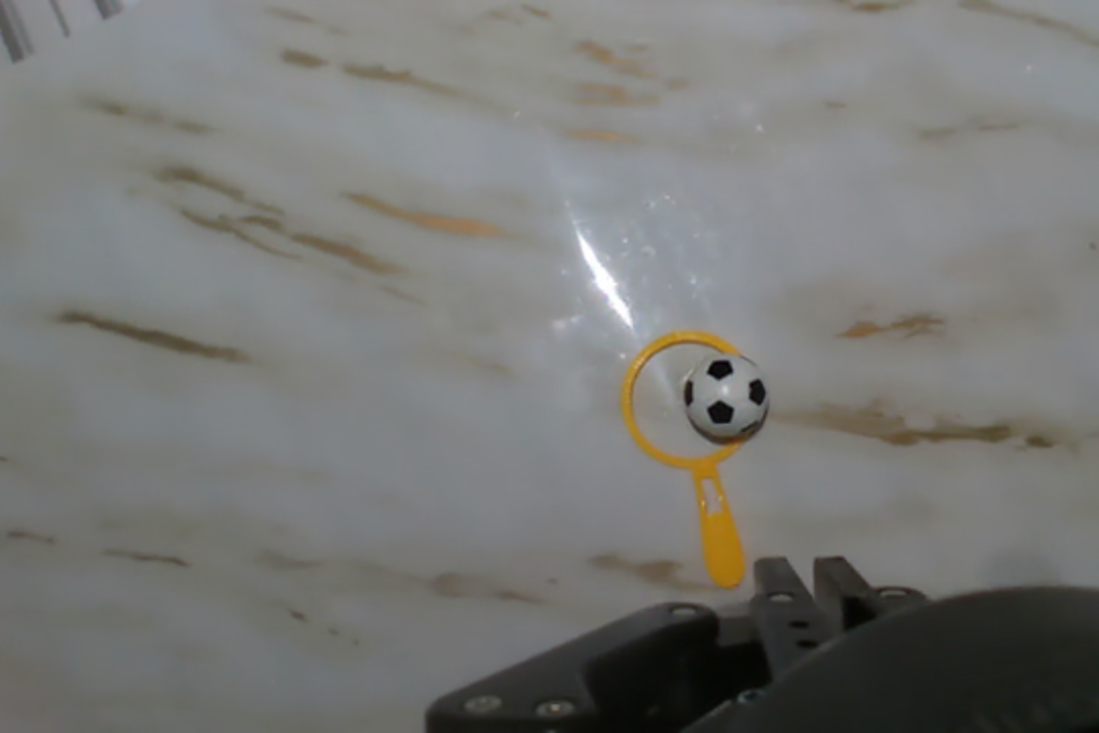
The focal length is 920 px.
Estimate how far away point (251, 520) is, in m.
0.403
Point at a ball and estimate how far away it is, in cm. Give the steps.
Location: (725, 393)
Edges: (726, 355), (726, 440)
Size in pixels = 440 - 355 = 85 px
Actual size ~ 3.5 cm
Depth = focal length * actual size / size in pixels = 920 * 3.5 / 85 = 37.9 cm
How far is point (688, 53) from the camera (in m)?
0.413
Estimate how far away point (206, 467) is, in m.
0.405
